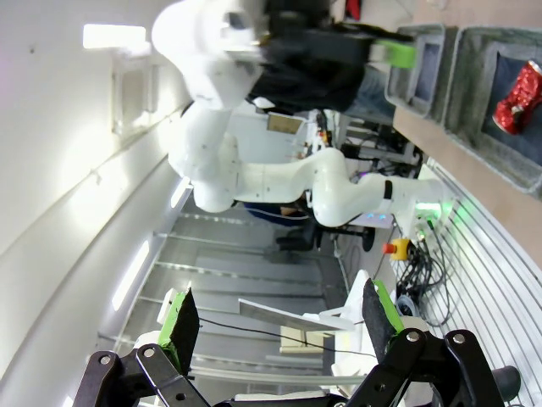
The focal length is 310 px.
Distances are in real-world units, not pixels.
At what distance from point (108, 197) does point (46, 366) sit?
5.444ft

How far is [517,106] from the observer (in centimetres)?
34.2

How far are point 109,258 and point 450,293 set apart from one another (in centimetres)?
306.5

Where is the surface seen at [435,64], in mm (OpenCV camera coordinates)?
(426, -374, 652)

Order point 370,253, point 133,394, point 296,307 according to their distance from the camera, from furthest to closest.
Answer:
point 296,307
point 370,253
point 133,394

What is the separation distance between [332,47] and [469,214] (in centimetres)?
64.7

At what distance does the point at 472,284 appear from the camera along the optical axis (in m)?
0.64

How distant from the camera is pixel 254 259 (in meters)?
4.33

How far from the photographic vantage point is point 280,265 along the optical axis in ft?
14.20

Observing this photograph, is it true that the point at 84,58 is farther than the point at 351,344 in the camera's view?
Yes

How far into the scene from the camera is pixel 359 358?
3.305 ft

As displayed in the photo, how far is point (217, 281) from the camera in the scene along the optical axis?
3.95 m

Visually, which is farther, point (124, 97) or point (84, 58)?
point (124, 97)

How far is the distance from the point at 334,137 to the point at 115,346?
2829 millimetres

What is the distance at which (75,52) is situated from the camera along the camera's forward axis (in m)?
1.77

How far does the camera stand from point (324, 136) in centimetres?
245.9

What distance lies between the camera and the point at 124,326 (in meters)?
2.96

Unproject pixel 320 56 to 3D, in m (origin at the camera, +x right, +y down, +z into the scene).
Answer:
(0.053, -0.158, 0.289)

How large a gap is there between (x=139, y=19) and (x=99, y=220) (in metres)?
1.96

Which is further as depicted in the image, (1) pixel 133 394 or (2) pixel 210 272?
(2) pixel 210 272

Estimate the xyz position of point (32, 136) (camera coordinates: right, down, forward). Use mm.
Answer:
(-1563, -484, 1578)

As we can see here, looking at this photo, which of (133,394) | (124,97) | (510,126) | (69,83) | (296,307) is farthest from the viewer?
(296,307)

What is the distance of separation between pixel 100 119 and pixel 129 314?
82.14 inches
